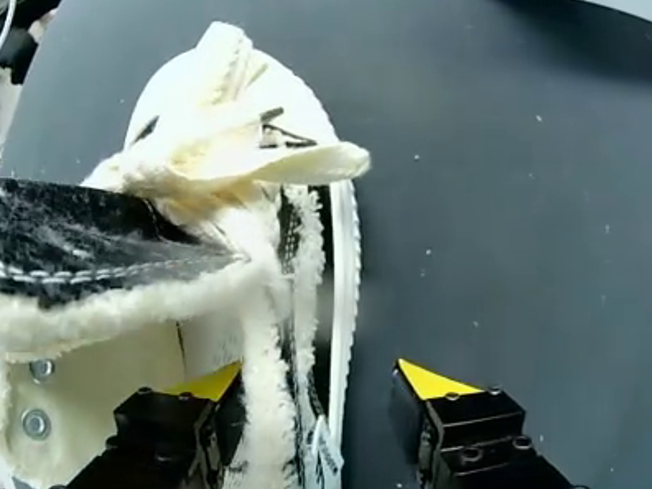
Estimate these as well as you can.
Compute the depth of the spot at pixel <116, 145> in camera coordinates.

That's 0.173 m.

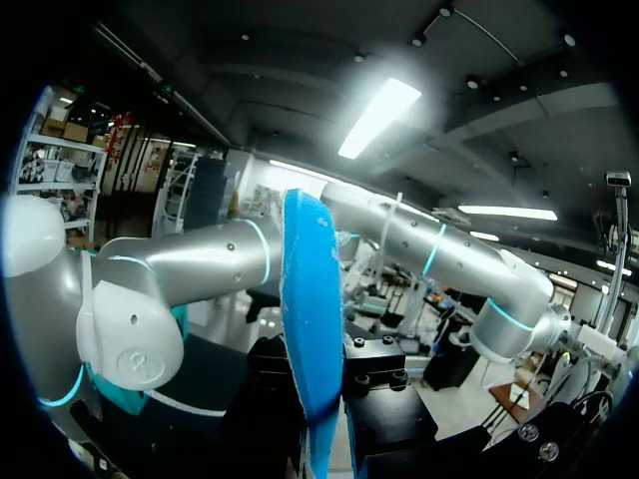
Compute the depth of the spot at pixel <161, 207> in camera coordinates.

That's 2.966 m.

